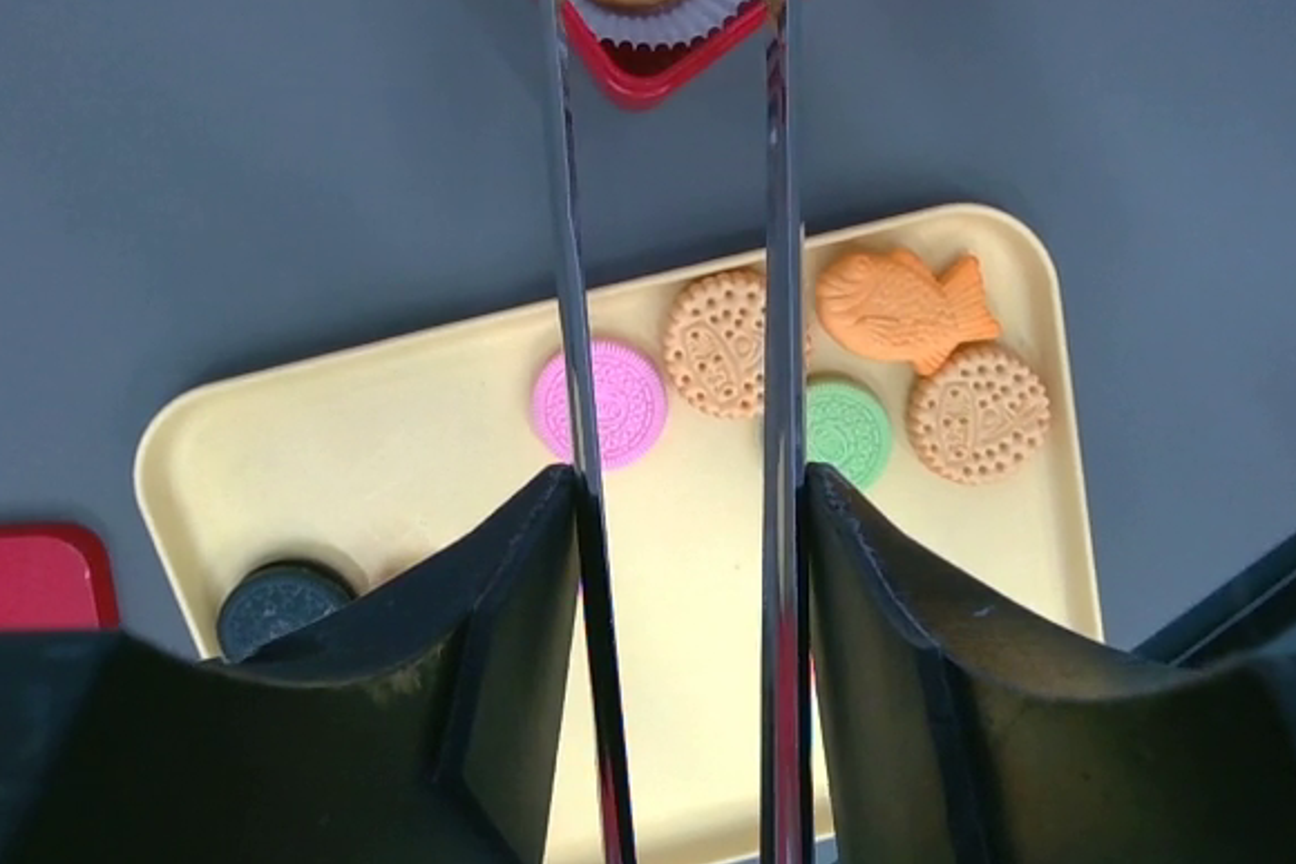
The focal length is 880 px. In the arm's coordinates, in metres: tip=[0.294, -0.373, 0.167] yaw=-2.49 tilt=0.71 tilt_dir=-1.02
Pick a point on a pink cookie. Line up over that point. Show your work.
Pink cookie: pixel (631, 394)
Where the gripper would land: (657, 359)
Error right in the picture ≈ -0.009 m
Error up in the picture ≈ -0.012 m
Picture right, in the arm's axes = (cos(yaw), sin(yaw)) = (cos(-2.49), sin(-2.49)) = (-0.795, -0.606)
Picture up, in the arm's axes = (-sin(yaw), cos(yaw)) = (0.606, -0.795)
Move = error right * picture right + error up * picture up = -0.009 * (-0.795, -0.606) + (-0.012) * (0.606, -0.795) = (0.000, 0.015) m
New position = tip + move = (0.294, -0.373) + (0.000, 0.015) = (0.294, -0.358) m
Length of the move = sqrt(0.000^2 + 0.015^2) = 0.015 m
Already lined up (within 0.02 m)? 0.015 < 0.02, so yes
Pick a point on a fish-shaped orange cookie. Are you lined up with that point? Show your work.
Fish-shaped orange cookie: pixel (883, 304)
Where the gripper would land: (657, 359)
Error right in the picture ≈ 0.072 m
Error up in the picture ≈ 0.018 m
Picture right, in the arm's axes = (cos(yaw), sin(yaw)) = (cos(-2.49), sin(-2.49)) = (-0.795, -0.606)
Picture up, in the arm's axes = (-sin(yaw), cos(yaw)) = (0.606, -0.795)
Move = error right * picture right + error up * picture up = 0.072 * (-0.795, -0.606) + 0.018 * (0.606, -0.795) = (-0.046, -0.058) m
New position = tip + move = (0.294, -0.373) + (-0.046, -0.058) = (0.248, -0.431) m
Length of the move = sqrt((-0.046)^2 + (-0.058)^2) = 0.074 m
Lined up (within 0.02 m)? 0.074 >= 0.02, so no
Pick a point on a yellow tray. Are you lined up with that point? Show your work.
Yellow tray: pixel (363, 456)
Where the gripper would land: (657, 359)
Error right in the picture ≈ -0.100 m
Error up in the picture ≈ -0.033 m
Picture right, in the arm's axes = (cos(yaw), sin(yaw)) = (cos(-2.49), sin(-2.49)) = (-0.795, -0.606)
Picture up, in the arm's axes = (-sin(yaw), cos(yaw)) = (0.606, -0.795)
Move = error right * picture right + error up * picture up = -0.100 * (-0.795, -0.606) + (-0.033) * (0.606, -0.795) = (0.060, 0.087) m
New position = tip + move = (0.294, -0.373) + (0.060, 0.087) = (0.354, -0.286) m
Length of the move = sqrt(0.060^2 + 0.087^2) = 0.106 m
Lined up (within 0.02 m)? 0.106 >= 0.02, so no
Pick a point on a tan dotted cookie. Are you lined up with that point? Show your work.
Tan dotted cookie: pixel (977, 418)
Where the gripper would land: (657, 359)
Error right in the picture ≈ 0.108 m
Error up in the picture ≈ -0.022 m
Picture right, in the arm's axes = (cos(yaw), sin(yaw)) = (cos(-2.49), sin(-2.49)) = (-0.795, -0.606)
Picture up, in the arm's axes = (-sin(yaw), cos(yaw)) = (0.606, -0.795)
Move = error right * picture right + error up * picture up = 0.108 * (-0.795, -0.606) + (-0.022) * (0.606, -0.795) = (-0.099, -0.048) m
New position = tip + move = (0.294, -0.373) + (-0.099, -0.048) = (0.195, -0.421) m
Length of the move = sqrt((-0.099)^2 + (-0.048)^2) = 0.110 m
Lined up (within 0.02 m)? 0.110 >= 0.02, so no
